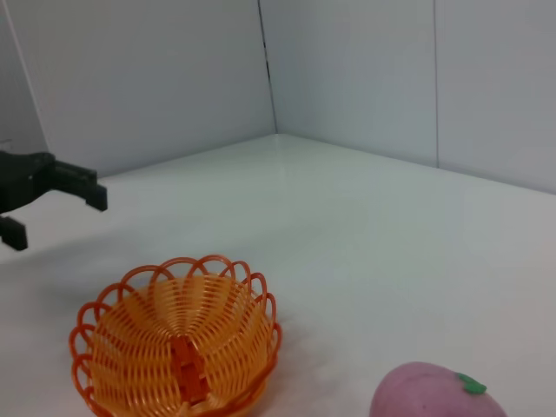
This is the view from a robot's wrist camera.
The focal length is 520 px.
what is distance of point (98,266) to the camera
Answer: 52.2 cm
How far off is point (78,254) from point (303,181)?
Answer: 29.1 cm
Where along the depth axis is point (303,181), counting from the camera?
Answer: 69.5 cm
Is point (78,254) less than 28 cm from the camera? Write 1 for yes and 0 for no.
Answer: 0
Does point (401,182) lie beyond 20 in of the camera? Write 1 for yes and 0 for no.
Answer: 1
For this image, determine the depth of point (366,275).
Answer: 43.0 cm
